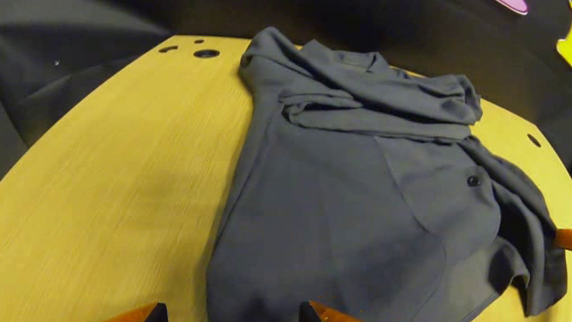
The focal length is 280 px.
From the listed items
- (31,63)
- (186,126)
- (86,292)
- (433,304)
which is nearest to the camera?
(86,292)

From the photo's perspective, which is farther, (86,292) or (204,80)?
(204,80)

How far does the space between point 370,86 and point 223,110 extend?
0.22 metres

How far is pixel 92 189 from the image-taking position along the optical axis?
221 millimetres

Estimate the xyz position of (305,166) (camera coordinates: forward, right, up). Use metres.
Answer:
(0.285, 0.020, -0.006)

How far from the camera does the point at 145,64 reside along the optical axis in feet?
1.51

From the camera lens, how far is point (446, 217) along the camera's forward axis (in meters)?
0.26

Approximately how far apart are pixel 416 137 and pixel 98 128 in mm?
428

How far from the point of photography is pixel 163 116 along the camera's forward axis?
1.091ft

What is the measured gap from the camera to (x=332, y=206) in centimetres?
24.8

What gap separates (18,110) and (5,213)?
0.45 metres

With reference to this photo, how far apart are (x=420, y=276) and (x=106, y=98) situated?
1.584 feet

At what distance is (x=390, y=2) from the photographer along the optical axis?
0.43m

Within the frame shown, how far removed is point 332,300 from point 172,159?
0.22 metres

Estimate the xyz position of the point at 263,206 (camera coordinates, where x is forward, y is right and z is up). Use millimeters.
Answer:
(239, -20, -46)

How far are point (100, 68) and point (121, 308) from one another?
644 mm

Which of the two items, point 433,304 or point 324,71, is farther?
point 324,71

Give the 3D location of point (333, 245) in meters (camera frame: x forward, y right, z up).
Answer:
(0.215, 0.041, -0.078)

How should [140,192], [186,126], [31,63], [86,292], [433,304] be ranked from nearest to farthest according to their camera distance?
[86,292], [433,304], [140,192], [186,126], [31,63]

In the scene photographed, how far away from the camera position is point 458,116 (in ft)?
1.25

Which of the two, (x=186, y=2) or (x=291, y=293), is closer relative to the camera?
(x=291, y=293)

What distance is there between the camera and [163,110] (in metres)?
0.34

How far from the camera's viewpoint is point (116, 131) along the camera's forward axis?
296 mm
